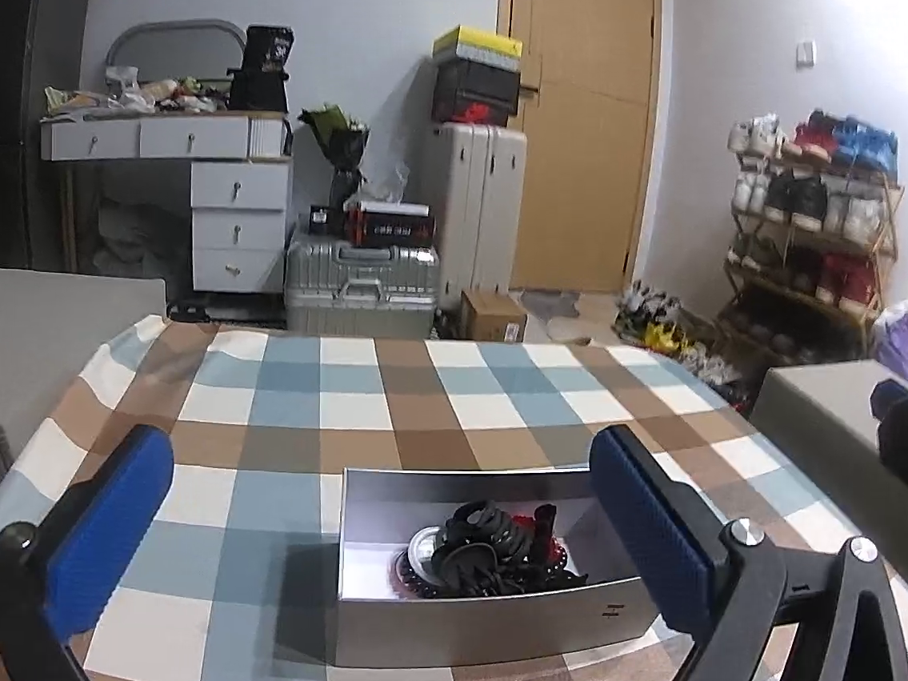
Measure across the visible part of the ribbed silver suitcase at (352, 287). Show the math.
True size: about 46.7 cm
Edge pixels: (286, 282), (436, 294)
Apparent size = sqrt((436 - 286)^2 + (294 - 282)^2) = 150 px
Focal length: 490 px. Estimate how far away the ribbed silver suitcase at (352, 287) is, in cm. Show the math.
Distance from the camera = focal length * true size / apparent size = 490 * 46.7 / 150 = 152.6 cm
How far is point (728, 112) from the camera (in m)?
1.698
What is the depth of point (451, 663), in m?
0.200
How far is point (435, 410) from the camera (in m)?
0.458
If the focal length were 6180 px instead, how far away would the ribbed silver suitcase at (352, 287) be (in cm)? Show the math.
Distance from the camera = focal length * true size / apparent size = 6180 * 46.7 / 150 = 1924.0 cm
